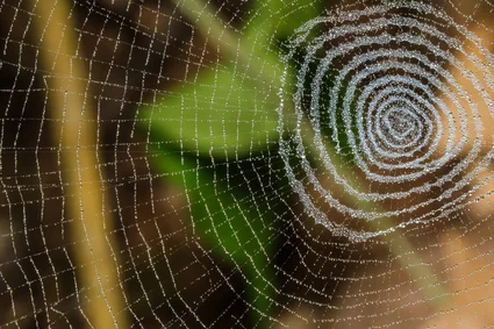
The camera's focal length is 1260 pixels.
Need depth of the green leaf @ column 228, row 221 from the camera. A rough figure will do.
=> 227 millimeters from the camera.
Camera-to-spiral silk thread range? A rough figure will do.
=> 233 millimeters from the camera.
